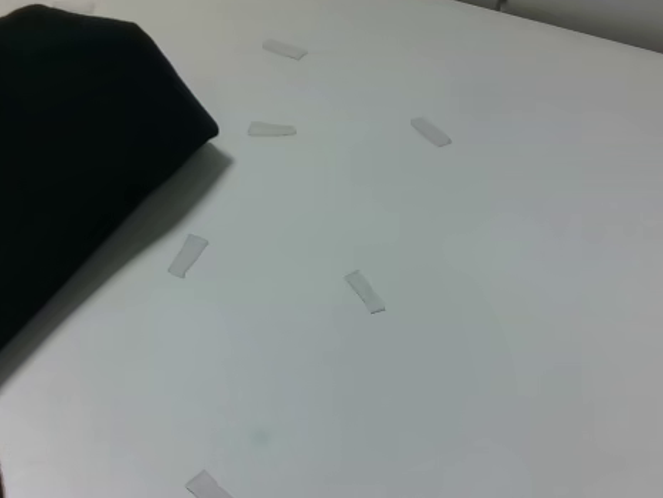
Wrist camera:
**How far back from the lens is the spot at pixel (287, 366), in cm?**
Approximately 44.2 centimetres.

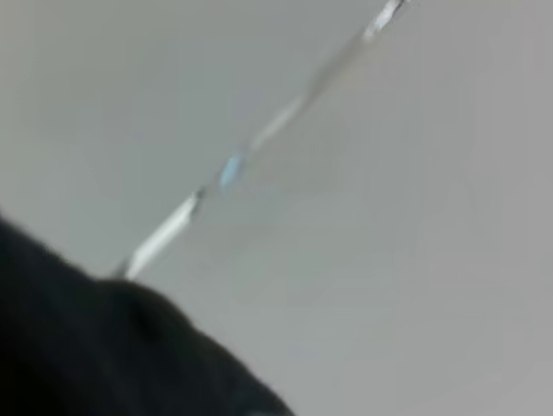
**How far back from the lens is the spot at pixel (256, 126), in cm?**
Approximately 54.4 centimetres.

